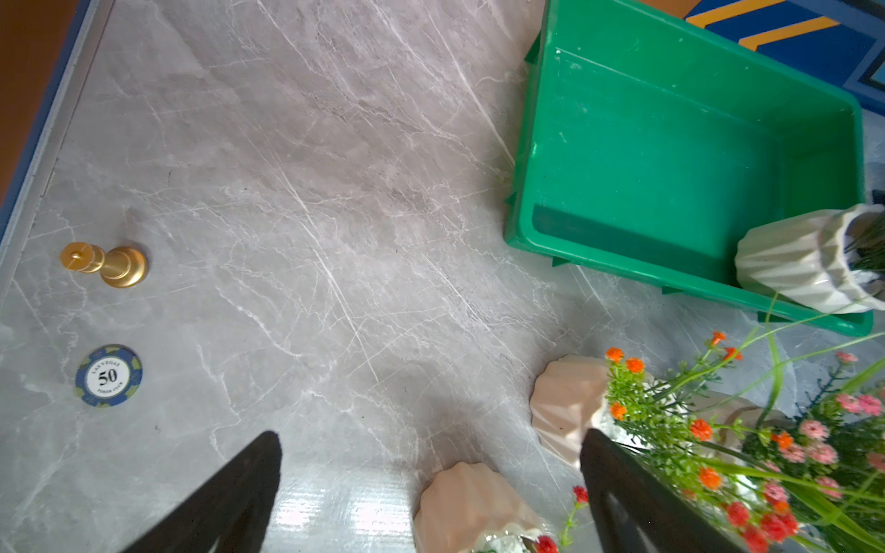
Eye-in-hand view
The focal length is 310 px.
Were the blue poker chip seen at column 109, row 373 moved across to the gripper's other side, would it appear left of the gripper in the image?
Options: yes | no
no
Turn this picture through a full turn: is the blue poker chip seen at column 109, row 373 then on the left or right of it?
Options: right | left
left
